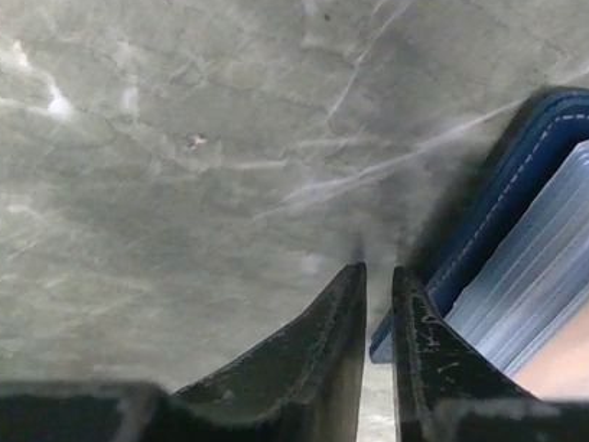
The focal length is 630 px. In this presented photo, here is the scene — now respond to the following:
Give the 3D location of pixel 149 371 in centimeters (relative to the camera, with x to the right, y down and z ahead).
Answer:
(-4.1, 4.4, 19.4)

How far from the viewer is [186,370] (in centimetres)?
19.5

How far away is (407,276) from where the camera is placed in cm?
13.0

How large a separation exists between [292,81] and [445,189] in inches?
1.68

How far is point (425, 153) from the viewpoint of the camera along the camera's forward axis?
0.400ft

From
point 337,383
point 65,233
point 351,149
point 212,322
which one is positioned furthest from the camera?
point 212,322

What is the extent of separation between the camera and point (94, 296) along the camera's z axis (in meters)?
0.16

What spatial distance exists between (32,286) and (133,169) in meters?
0.05

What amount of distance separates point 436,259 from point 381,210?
22mm

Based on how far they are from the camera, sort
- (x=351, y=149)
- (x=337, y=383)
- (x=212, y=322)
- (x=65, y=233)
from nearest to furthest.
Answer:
(x=337, y=383)
(x=351, y=149)
(x=65, y=233)
(x=212, y=322)

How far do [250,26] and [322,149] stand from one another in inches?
1.17

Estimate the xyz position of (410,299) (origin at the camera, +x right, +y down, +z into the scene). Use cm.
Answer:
(2.2, 1.5, 11.5)

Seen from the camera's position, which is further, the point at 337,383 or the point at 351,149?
the point at 351,149

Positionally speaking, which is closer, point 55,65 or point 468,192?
point 55,65

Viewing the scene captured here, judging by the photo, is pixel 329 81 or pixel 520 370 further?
pixel 520 370

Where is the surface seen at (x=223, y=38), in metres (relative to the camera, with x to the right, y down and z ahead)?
(-0.011, -0.029, 0.102)

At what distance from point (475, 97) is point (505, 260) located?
1.52 inches

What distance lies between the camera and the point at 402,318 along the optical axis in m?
0.11

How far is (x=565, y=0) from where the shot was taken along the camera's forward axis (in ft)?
0.31

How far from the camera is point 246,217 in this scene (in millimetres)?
138

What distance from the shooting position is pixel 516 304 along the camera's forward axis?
5.17 inches

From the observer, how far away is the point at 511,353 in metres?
0.14
